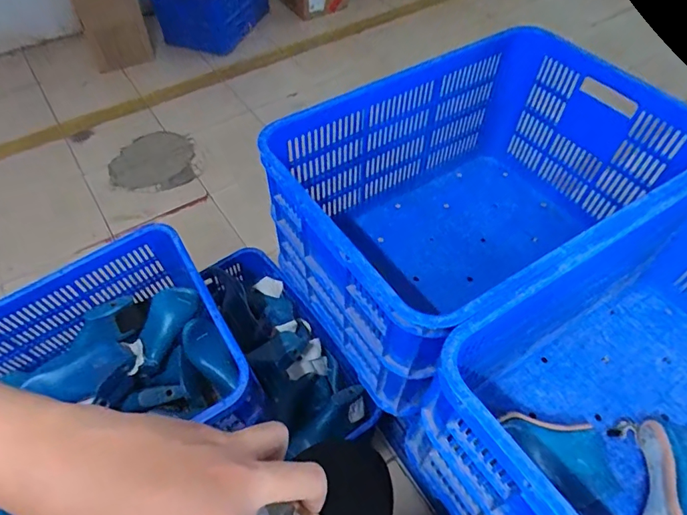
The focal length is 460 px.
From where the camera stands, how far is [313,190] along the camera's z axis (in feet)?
2.87

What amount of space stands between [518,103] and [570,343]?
0.52 meters

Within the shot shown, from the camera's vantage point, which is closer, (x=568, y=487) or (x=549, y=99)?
(x=568, y=487)

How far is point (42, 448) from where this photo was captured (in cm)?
22.6

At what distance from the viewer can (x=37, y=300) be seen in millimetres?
903

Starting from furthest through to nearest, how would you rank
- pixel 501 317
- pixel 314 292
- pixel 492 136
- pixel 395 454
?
pixel 395 454 → pixel 492 136 → pixel 314 292 → pixel 501 317

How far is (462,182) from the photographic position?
3.571 feet

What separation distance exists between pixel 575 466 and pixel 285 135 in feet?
2.12

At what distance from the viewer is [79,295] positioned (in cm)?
95.5

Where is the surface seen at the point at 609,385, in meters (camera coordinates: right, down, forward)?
(0.450, 0.217, 0.816)

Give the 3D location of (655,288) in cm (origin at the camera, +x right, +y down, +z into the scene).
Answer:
(58.7, 5.9, 90.8)

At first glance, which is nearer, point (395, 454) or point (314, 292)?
point (314, 292)

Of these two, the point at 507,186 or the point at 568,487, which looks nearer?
the point at 568,487

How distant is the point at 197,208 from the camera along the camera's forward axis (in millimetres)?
1894

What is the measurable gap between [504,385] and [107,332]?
32.44 inches

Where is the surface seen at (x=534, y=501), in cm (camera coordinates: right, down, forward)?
(17.3, 22.2, 43.5)

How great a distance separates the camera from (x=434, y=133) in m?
0.98

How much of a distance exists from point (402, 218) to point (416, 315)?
1.739ft

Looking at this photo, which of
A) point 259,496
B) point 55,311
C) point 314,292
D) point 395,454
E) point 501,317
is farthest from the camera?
point 395,454

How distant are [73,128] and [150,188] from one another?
629 millimetres

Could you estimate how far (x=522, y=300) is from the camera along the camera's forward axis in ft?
1.76

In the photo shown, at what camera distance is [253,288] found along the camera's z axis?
134.5 cm

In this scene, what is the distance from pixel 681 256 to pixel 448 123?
1.595 feet
